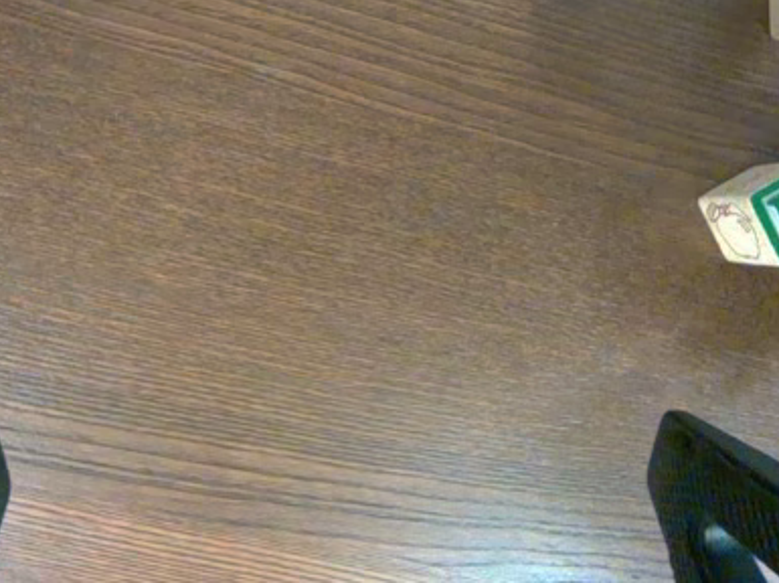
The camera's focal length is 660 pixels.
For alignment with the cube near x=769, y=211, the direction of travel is right.
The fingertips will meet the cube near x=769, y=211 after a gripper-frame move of 0.159 m right, 0.029 m down and 0.144 m forward.
